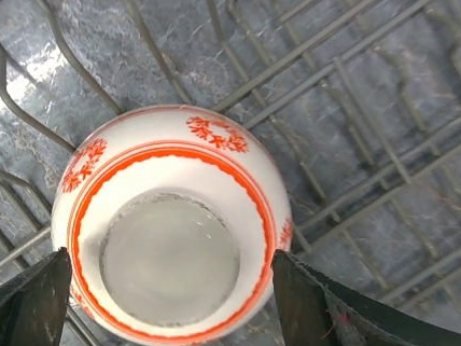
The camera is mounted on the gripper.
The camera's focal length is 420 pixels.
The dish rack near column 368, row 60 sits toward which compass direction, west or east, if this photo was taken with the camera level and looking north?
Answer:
east
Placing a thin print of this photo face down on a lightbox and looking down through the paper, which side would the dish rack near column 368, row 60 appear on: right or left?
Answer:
left
